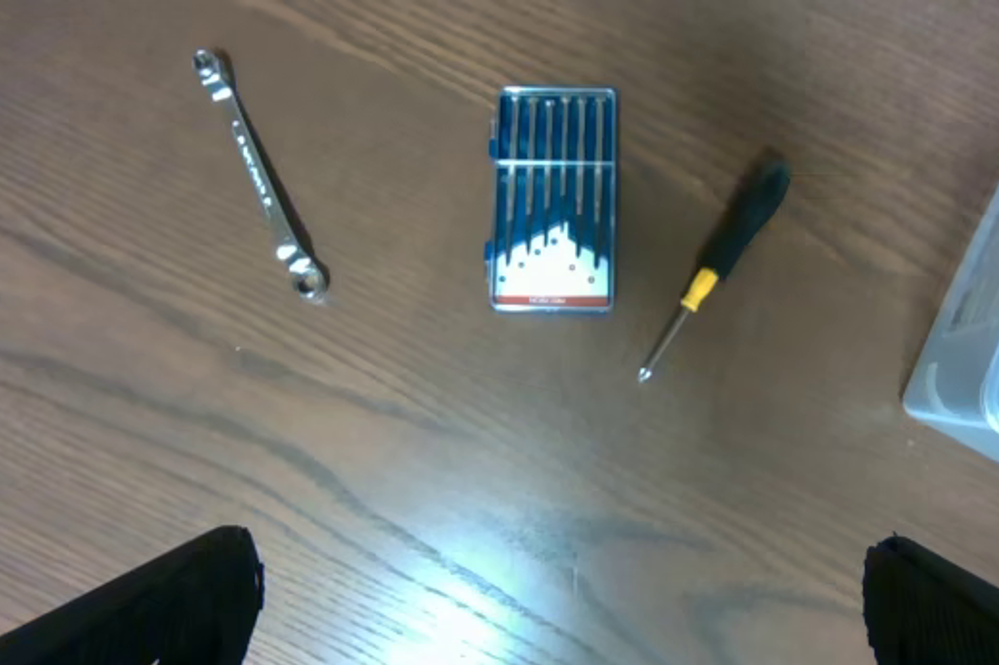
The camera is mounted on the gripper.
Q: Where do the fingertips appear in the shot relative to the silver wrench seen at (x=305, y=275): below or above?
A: In the shot, the fingertips are below the silver wrench seen at (x=305, y=275).
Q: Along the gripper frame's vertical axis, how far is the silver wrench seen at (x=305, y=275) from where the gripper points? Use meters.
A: Move 0.051 meters down.
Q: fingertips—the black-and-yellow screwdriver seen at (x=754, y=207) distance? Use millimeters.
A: 314 millimeters from the fingertips.
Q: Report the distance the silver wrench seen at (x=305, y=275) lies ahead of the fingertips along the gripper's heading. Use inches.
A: 10.7 inches along the approach axis.
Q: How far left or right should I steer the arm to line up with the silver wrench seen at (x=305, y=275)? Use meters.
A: 0.151 meters left, roughly.
